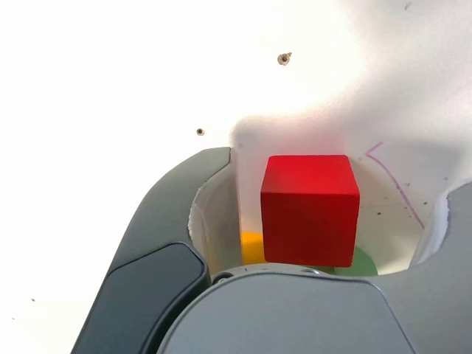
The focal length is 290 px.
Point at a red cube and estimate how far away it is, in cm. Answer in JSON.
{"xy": [310, 221], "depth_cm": 12.4}
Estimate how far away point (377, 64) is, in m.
0.126
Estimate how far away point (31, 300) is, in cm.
28.5
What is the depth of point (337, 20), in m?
0.121
